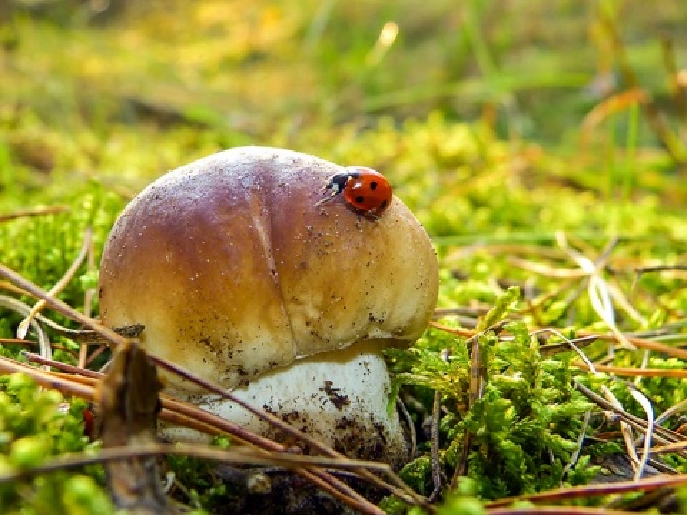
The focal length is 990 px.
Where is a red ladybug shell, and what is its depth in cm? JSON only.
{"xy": [361, 189], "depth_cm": 11.1}
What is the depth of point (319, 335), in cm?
11.0
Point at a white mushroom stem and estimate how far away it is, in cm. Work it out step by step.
Position in the image: (321, 405)
Edges: (166, 428), (395, 411)
Span in the image = sqrt((395 - 166)^2 + (428 - 411)^2) = 230 px
Physical span ≈ 2.7 cm
Distance = focal length * physical span / span in the image = 990 * 2.7 / 230 = 11.6 cm
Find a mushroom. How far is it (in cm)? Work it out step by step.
Position in the image: (272, 293)
Edges: (129, 205), (407, 445)
Span in the image = sqrt((407 - 129)^2 + (445 - 205)^2) = 367 px
Physical span ≈ 4.1 cm
Distance = focal length * physical span / span in the image = 990 * 4.1 / 367 = 11.1 cm
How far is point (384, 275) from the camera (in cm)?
11.3
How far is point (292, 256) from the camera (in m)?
0.109
